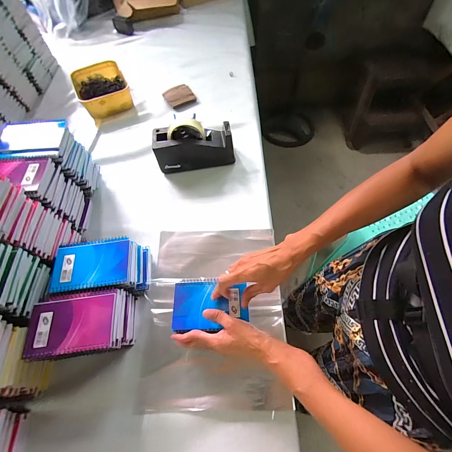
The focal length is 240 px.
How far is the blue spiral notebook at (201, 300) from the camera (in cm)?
42.8
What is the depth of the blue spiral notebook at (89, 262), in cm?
43.6
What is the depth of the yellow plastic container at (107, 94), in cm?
81.3
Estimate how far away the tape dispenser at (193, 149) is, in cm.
63.3
